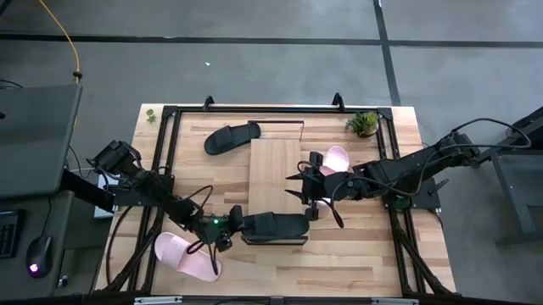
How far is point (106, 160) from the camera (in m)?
0.659
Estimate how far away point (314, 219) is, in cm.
68.7
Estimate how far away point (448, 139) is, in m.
0.636
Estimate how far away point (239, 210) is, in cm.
85.0
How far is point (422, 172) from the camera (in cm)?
81.8
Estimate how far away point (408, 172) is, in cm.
62.7
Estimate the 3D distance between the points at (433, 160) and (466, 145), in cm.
12.7
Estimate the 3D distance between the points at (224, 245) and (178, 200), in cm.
19.7
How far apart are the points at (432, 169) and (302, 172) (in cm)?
38.6
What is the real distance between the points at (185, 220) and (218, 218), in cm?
10.7
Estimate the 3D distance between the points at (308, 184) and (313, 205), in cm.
9.2
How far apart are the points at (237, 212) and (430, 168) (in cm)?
58.9
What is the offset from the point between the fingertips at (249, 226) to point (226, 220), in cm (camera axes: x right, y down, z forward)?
-6.9, -3.7, -6.5
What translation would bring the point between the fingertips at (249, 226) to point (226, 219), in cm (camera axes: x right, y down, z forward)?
-7.2, -4.0, -6.4
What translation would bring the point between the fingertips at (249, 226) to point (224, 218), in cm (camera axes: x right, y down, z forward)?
-7.9, -4.4, -6.0
